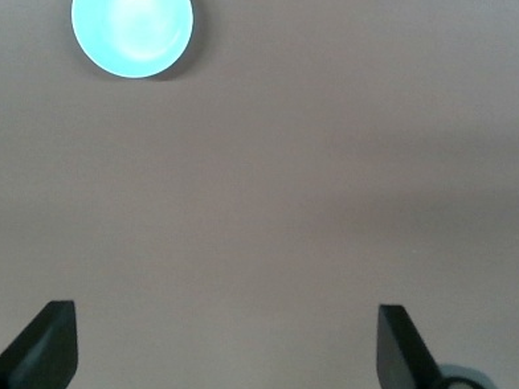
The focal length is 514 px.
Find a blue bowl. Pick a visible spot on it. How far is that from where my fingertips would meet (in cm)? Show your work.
Where the fingertips would meet: at (231, 315), depth ≈ 16.4 cm
Blue bowl: at (132, 17), depth ≈ 54.5 cm
Forward = object depth − fingertip depth = 54.5 − 16.4 = 38.1 cm
Right of the fingertips ≈ -13.0 cm
Down from the fingertips ≈ -17.8 cm
Distance = √(forward² + right² + down²) = √(38.1² + (-13.0)² + (-17.8)²) = 44.0 cm
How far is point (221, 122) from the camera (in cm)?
57.1
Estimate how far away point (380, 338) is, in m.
0.144
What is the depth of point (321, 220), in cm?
59.4
